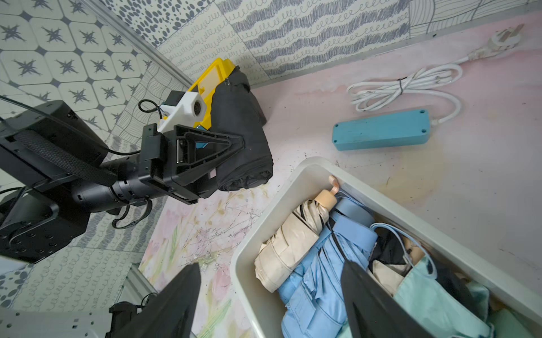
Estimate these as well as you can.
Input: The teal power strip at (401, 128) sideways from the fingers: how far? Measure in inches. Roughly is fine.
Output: 9 in to the right
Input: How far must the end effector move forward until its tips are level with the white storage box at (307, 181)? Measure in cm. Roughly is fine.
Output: 19 cm
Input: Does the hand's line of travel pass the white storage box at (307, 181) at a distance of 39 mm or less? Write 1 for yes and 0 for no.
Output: 0
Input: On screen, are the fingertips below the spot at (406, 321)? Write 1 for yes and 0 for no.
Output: 0
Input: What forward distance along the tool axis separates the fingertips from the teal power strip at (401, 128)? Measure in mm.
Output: 264 mm
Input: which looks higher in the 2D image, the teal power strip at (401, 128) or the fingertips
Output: the teal power strip at (401, 128)
